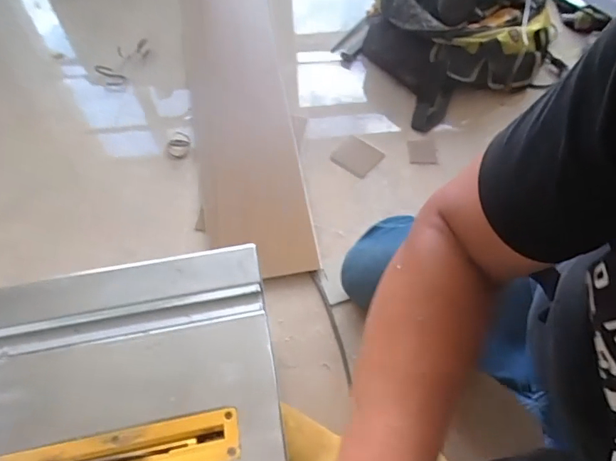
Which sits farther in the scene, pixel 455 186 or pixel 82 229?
pixel 82 229

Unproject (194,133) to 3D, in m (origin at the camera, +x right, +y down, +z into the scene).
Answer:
(-0.334, -0.288, 1.332)

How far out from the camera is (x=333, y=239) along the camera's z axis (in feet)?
2.98

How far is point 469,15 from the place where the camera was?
1192 mm

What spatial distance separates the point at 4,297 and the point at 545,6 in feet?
4.54

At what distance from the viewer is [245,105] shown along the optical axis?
4.975ft

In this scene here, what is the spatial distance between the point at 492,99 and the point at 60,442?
44.81 inches

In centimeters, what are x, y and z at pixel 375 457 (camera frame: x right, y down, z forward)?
(4.2, 13.9, 27.5)

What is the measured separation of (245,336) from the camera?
51.2cm

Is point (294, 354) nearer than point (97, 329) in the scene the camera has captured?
No

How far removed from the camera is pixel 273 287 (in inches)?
33.52

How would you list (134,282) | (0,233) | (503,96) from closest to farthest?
(134,282)
(0,233)
(503,96)

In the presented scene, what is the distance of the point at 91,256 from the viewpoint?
0.90m

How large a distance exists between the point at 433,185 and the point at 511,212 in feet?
2.36

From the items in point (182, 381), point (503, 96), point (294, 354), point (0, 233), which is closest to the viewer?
point (182, 381)

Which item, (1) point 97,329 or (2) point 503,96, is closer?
(1) point 97,329

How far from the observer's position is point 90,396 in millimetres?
479

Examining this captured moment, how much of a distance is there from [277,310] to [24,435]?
0.44m

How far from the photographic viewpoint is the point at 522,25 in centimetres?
112.8

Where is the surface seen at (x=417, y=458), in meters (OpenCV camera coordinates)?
(0.067, 0.140, 0.275)

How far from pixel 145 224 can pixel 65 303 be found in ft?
1.32

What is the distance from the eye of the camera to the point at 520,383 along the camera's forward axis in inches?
21.27

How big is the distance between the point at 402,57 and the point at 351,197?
1.314 ft
